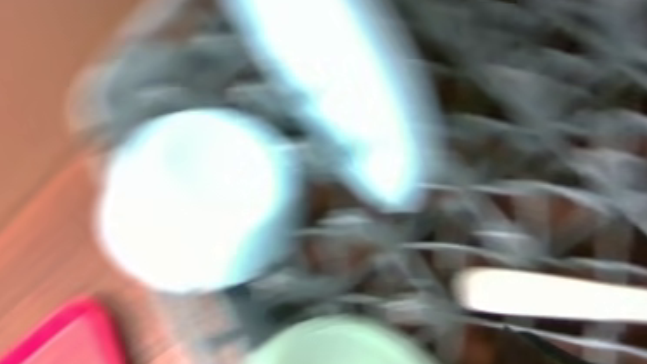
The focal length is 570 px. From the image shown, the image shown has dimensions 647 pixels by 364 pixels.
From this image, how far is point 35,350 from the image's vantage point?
0.49m

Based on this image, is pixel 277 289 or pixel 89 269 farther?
pixel 89 269

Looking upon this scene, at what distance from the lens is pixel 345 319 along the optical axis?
0.937ft

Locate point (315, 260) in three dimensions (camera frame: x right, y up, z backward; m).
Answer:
(-0.006, -0.051, -0.377)

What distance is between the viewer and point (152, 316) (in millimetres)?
445

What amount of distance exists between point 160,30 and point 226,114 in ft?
0.32

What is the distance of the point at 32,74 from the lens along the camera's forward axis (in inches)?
17.60

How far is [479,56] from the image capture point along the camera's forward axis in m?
0.36

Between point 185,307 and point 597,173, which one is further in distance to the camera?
point 185,307

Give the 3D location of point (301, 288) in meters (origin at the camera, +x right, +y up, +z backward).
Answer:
(-0.016, -0.069, -0.377)

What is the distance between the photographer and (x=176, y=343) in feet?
1.41

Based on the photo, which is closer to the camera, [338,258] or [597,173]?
[597,173]

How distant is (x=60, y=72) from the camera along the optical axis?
0.46 metres

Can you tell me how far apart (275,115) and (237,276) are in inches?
4.16

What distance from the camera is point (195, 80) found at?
393 mm

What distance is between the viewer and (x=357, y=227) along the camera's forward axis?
0.37m

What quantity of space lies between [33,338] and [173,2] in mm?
328

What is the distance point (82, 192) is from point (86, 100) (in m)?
0.16

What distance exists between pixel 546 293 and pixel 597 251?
44mm

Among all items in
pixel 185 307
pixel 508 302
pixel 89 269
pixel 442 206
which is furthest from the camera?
pixel 89 269

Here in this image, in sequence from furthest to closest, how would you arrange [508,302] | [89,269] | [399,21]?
[89,269] > [399,21] > [508,302]

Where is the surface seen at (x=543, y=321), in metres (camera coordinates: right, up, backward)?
(0.109, -0.070, -0.312)

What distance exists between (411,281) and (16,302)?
395 mm
